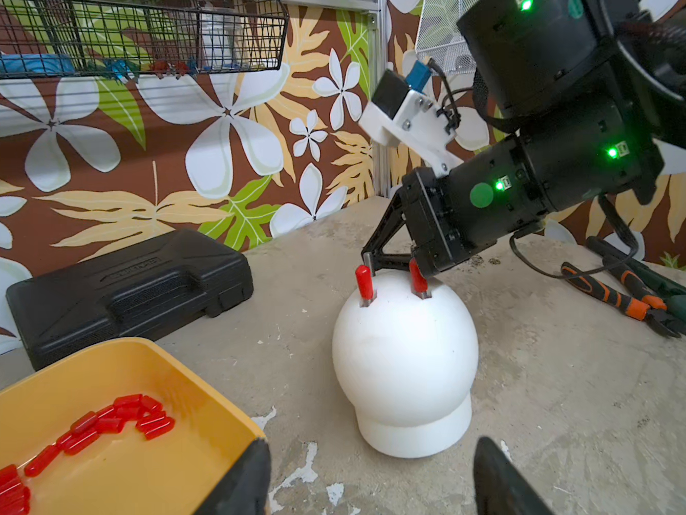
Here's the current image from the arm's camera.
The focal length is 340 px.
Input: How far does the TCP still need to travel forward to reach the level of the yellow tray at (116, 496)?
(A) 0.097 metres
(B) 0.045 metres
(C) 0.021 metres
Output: (A)
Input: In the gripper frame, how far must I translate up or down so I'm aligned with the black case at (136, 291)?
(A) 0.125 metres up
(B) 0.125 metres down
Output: (B)
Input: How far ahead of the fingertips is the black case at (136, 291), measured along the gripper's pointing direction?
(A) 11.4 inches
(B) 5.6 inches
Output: (A)
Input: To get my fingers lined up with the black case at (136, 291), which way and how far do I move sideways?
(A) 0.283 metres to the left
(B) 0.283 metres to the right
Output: (A)
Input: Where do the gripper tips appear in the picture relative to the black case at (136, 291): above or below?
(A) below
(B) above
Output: (A)
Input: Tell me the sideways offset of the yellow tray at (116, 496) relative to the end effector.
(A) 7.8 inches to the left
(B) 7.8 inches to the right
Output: (A)
